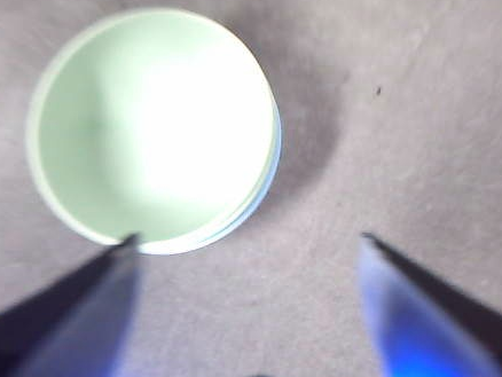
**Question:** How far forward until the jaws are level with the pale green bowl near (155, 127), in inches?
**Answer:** 8.7 in.

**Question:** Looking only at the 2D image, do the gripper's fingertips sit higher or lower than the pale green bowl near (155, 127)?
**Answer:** Lower.

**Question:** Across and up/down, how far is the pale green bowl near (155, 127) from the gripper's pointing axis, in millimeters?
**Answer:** Left by 66 mm and down by 45 mm.

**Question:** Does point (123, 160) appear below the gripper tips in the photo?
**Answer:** No.

